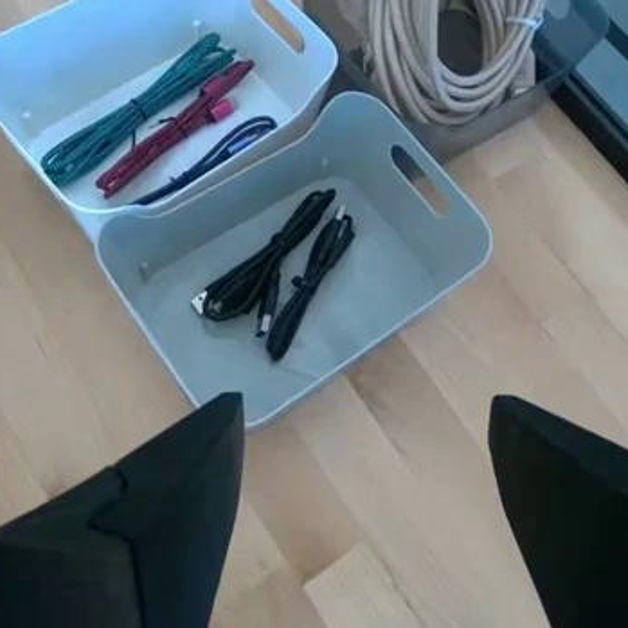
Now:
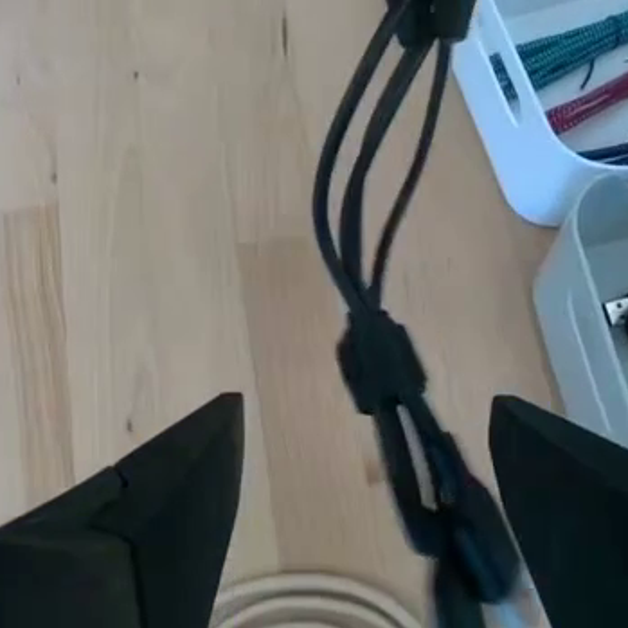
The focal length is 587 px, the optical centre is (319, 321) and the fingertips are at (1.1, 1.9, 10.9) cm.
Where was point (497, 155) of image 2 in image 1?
[75, 221]
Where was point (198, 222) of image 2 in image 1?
out of view
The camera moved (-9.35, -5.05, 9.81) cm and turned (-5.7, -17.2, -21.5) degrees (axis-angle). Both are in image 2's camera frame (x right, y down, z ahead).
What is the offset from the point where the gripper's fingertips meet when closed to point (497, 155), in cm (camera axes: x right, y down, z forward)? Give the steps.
Same point in image 1: (75, 221)
Lens distortion: small
Without the rotation = (75, 221) rotated by (5.7, 17.2, 21.5) degrees = (317, 121)
Disparity in x = 317 - 497 = -180 px
Pixels from centre = 317 - 319 = -2 px
Depth = (focal length * move right - pixels from centre * move ahead) / disparity = (587 * (-9.35) - (-2) * 9.81) / (-180) = (-5488.45 - (-19.62)) / (-180) = -5468.83 / (-180) = 30.4 cm
Right of the camera = (x - centre x) * depth / focal length = (497 - 319) * 30.4 / 587 = 9.2 cm
Down from the camera = (y - centre y) * depth / focal length = (155 - 321) * 30.4 / 587 = -8.6 cm
From the fingertips = (right, down, depth) - fingertips = (9.2, -8.6, 30.4) - (1.1, 1.9, 10.9) = (8.1, -10.5, 19.5) cm
Between the fingers? no
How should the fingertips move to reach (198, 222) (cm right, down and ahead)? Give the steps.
Same point in image 1: out of view, so can't triangulate
Depth ~ 31.3 cm
Right of the camera = (x - centre x) * depth / focal length = (198 - 319) * 31.3 / 587 = -6.5 cm
Down from the camera = (y - centre y) * depth / focal length = (222 - 321) * 31.3 / 587 = -5.3 cm
From the fingertips = (right, down, depth) - fingertips = (-6.5, -5.3, 31.3) - (1.1, 1.9, 10.9) = (-7.6, -7.2, 20.4) cm
Between the fingers? no
